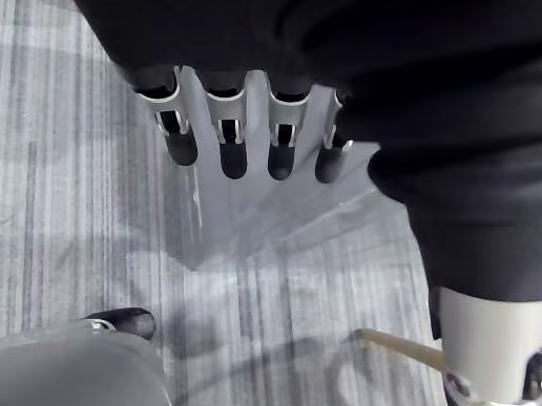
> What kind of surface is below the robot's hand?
A grey and white streaked surface
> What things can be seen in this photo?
There is a robot hand with black fingertips, a pale see-through box-like object, part of another robot hand or arm, a tan stick-like object, and a streaked grey surface.
> How far away from the viewer does the spot at <232, 124> sit? Report lengths in cm. Just the number.
14.9
> What's the z-distance of the spot at <369, 266> from the camera? Report lengths in cm. Just the number.
63.9
> Checking: how far is the spot at <415, 350> from the spot at <366, 321>? Report lengths in cm. Just the number.
13.1
> distance camera the spot at <415, 350>
Report lengths in cm. Just the number.
48.5
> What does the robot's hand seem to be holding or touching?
Possibly a pale, see-through box
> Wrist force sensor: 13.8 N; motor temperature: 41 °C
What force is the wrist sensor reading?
The wrist force sensor reads 13.8 N.
